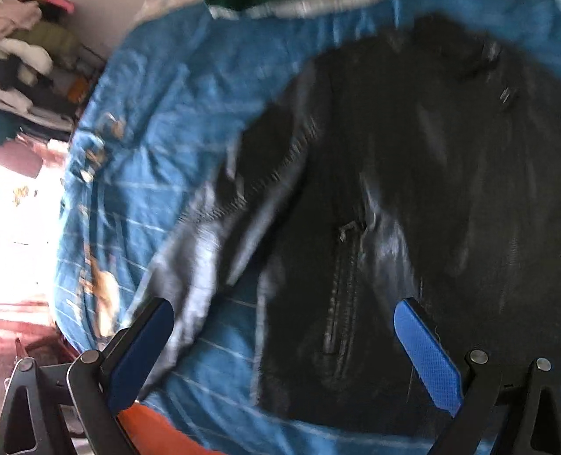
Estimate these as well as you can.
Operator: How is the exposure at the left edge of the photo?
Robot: Part of the left edge is very bright and looks washed out.
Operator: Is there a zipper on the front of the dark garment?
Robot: Yes, there is.
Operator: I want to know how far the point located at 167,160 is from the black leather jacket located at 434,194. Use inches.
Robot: 15.0 inches
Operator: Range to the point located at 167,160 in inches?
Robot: 15.7 inches
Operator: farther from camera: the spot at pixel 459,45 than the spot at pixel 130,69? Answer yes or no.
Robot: No
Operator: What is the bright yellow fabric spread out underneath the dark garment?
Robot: The fabric is blue, not yellow.
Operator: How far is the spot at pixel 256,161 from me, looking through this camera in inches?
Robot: 12.3 inches
